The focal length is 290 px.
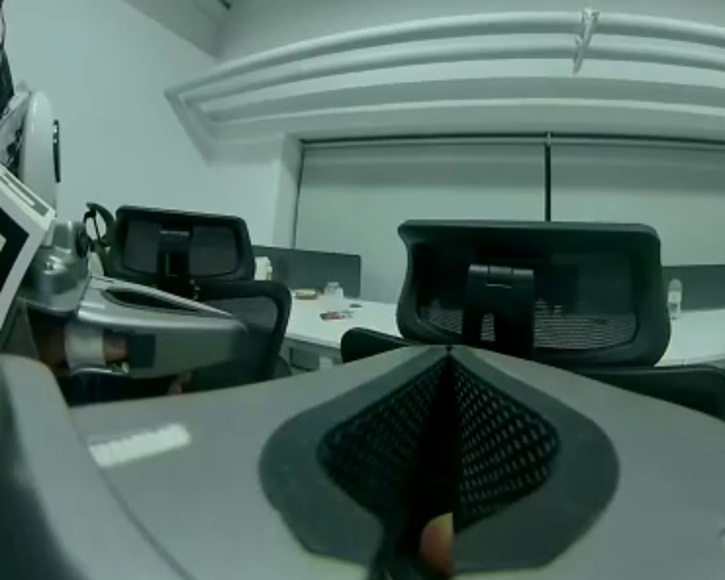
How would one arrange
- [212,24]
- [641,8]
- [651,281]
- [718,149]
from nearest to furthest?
1. [651,281]
2. [641,8]
3. [718,149]
4. [212,24]

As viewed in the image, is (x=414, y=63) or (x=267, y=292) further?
(x=414, y=63)

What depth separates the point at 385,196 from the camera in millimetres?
1844

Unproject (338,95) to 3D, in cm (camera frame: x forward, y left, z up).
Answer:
(160.5, 21.3, 116.8)

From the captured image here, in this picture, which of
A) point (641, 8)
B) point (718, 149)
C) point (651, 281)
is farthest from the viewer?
point (718, 149)

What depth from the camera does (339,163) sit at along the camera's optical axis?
1964 millimetres

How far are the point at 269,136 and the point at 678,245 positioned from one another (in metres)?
2.785

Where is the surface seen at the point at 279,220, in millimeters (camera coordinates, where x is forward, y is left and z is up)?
(2066, 586, 457)

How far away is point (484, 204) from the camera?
1.569 metres

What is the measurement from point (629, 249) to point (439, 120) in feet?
5.092

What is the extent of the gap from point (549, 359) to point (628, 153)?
5.634 feet

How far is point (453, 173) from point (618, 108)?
41.34 inches

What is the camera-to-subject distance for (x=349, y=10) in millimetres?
1470

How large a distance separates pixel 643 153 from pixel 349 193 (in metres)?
1.903

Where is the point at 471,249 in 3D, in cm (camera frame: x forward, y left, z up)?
(28.3, -10.8, 3.8)

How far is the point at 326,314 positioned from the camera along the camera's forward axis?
1.417 metres

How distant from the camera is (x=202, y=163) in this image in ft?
7.459

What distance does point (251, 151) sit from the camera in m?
2.072

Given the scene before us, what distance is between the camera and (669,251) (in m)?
1.085

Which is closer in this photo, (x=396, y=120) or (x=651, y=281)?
(x=651, y=281)

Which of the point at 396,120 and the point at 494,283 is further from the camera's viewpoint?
the point at 396,120

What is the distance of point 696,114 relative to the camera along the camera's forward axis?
2.417ft

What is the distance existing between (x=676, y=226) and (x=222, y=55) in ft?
11.940
